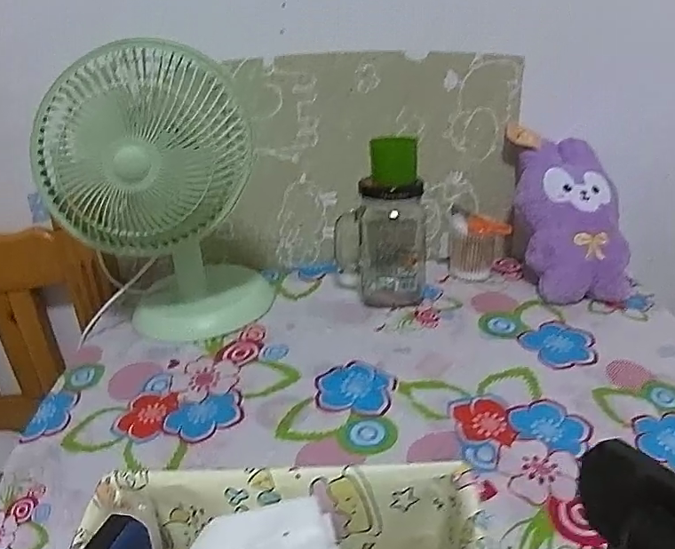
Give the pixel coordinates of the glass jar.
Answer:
(392,250)

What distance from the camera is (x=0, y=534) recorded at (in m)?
0.34

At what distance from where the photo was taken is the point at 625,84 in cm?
65.8

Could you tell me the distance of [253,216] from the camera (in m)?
0.73

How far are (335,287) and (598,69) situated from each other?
0.47 metres

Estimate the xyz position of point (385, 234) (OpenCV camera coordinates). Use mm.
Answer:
(52, -44, 596)

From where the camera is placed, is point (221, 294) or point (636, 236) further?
point (636, 236)

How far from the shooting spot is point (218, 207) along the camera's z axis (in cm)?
52.7

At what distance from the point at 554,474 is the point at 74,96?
51.8cm

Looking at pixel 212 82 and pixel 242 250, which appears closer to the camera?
pixel 212 82

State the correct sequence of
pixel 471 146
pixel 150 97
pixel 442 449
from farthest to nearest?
pixel 471 146 > pixel 150 97 > pixel 442 449

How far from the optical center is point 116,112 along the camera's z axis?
0.44 m

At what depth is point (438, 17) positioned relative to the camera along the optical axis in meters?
0.63

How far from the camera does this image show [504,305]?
2.044 ft

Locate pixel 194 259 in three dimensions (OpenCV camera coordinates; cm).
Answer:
(-16.6, -2.0, 62.7)

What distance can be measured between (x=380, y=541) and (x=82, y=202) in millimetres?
401

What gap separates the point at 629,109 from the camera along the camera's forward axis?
67.1 cm

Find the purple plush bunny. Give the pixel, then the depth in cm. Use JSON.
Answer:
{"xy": [574, 224], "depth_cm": 60.9}

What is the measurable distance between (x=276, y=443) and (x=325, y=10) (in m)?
0.51
